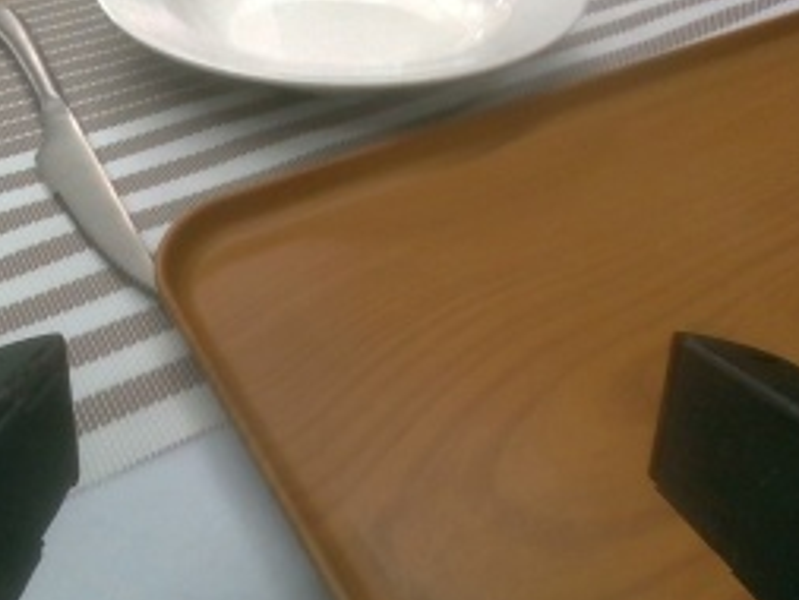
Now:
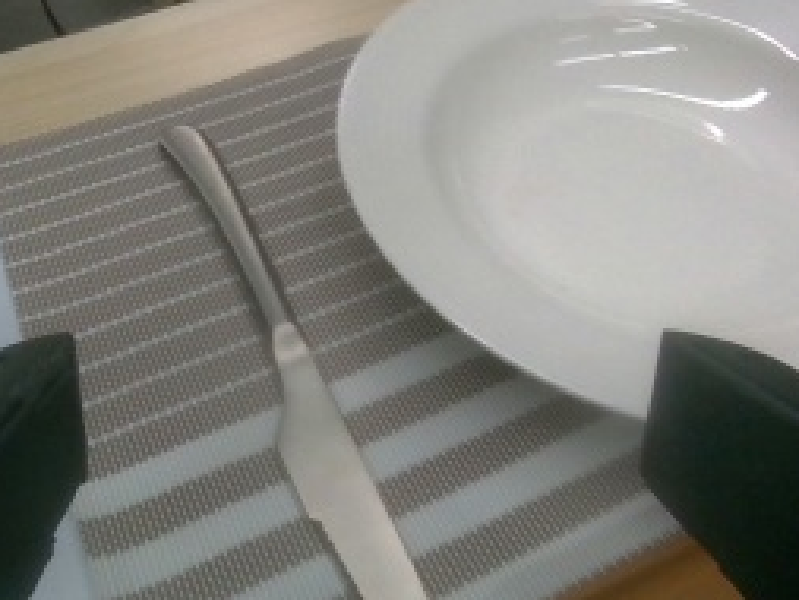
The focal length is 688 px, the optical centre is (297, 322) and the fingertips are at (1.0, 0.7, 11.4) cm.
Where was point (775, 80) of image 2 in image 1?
out of view
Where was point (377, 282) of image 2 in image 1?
[135, 83]
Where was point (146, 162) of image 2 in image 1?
out of view
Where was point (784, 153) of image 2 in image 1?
out of view
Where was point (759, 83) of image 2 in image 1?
out of view
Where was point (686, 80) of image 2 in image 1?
out of view
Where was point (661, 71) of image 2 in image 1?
out of view
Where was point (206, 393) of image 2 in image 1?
out of view
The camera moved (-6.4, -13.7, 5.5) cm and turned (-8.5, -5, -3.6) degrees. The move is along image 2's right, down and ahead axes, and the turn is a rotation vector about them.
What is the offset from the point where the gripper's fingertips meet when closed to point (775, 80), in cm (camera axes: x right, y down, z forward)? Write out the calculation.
Same point in image 1: out of view, so can't triangulate
Depth ≈ 24.7 cm
Right of the camera ≈ 17.4 cm
Down from the camera ≈ -8.8 cm
From the fingertips = (right, down, depth) - fingertips = (17.4, -8.8, 24.7) - (1.0, 0.7, 11.4) = (16.4, -9.5, 13.3) cm
If I closed now, would that point be between the fingertips? no
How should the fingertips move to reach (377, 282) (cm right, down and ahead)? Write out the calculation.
Same point in image 1: (135, 83)
Lens distortion: small
Without the rotation = (135, 83) rotated by (8.5, 5, 3.6) degrees = (208, -42)
Disparity in y = -42 - 282 = -324 px
Pixels from centre = -42 - 322 = -364 px
Depth = (focal length * move down - pixels from centre * move ahead) / disparity = (688 * (-13.7) - (-364) * 5.5) / (-324) = (-9425.6 - (-2002)) / (-324) = -7423.6 / (-324) = 22.9 cm
Right of the camera = (x - centre x) * depth / focal length = (377 - 297) * 22.9 / 688 = 2.7 cm
Down from the camera = (y - centre y) * depth / focal length = (282 - 322) * 22.9 / 688 = -1.3 cm
From the fingertips = (right, down, depth) - fingertips = (2.7, -1.3, 22.9) - (1.0, 0.7, 11.4) = (1.7, -2.0, 11.5) cm
If I closed now, would that point be between the fingertips? no
